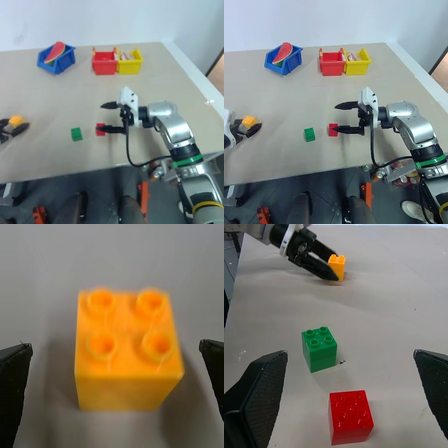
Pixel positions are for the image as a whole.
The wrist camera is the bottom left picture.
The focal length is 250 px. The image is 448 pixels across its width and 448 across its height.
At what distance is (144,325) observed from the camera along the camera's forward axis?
0.083 metres

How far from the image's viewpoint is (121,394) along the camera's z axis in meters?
0.085

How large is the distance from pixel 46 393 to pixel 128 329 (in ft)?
0.146

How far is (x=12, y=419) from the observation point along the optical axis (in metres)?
0.073

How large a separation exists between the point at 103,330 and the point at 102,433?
0.137 feet

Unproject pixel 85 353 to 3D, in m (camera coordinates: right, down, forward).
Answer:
(-0.008, 0.006, 0.077)

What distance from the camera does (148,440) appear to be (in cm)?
9.3

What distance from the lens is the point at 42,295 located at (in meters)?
0.125

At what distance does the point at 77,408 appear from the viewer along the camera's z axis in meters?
0.098

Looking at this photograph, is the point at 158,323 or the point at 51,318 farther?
the point at 51,318

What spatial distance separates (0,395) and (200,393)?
78 mm

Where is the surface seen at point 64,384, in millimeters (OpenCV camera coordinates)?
(-20, 20, 102)

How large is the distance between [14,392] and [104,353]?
0.032 m

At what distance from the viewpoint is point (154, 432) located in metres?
0.095

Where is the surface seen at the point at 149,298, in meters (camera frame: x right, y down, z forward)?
(0.013, -0.013, 0.086)

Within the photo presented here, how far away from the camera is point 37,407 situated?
9.5cm

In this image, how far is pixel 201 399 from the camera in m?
0.103

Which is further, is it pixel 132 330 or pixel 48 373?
pixel 48 373

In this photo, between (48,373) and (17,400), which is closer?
(17,400)
